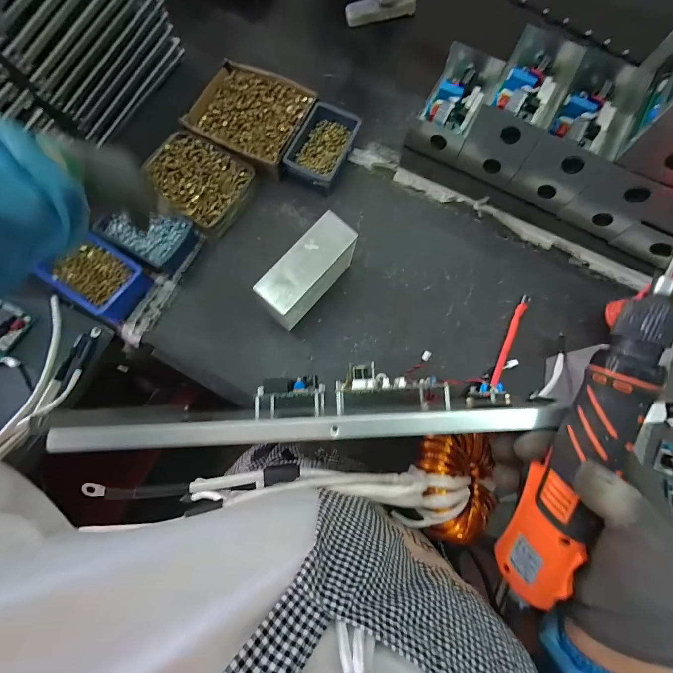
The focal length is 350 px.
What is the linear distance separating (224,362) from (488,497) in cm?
43.2

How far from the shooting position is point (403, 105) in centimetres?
71.2

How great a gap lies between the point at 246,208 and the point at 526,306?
532mm

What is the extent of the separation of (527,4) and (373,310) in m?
0.847

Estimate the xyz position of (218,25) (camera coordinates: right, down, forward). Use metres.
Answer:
(-0.264, -0.696, 0.772)

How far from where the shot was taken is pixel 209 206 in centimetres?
60.6

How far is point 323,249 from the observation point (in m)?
0.495

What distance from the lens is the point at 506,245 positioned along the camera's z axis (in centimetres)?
63.8

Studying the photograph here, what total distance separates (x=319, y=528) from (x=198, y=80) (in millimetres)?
913

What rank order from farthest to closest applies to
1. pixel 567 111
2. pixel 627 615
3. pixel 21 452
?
pixel 567 111 → pixel 21 452 → pixel 627 615

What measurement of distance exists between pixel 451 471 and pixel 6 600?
11.26 inches

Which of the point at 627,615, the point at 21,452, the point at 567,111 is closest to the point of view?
the point at 627,615

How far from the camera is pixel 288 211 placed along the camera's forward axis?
0.643 meters

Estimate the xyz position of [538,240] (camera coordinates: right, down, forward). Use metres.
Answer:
(0.377, -0.178, 0.645)

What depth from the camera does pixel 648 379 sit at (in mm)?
214

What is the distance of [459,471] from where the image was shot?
313 mm

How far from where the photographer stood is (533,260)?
634mm

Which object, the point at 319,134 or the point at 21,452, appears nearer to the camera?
the point at 21,452

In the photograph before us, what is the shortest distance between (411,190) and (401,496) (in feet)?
1.833

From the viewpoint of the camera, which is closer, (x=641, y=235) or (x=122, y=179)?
(x=122, y=179)

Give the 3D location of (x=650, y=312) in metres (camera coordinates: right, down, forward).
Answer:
(0.198, -0.015, 0.218)

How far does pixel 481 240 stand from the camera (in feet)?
2.088
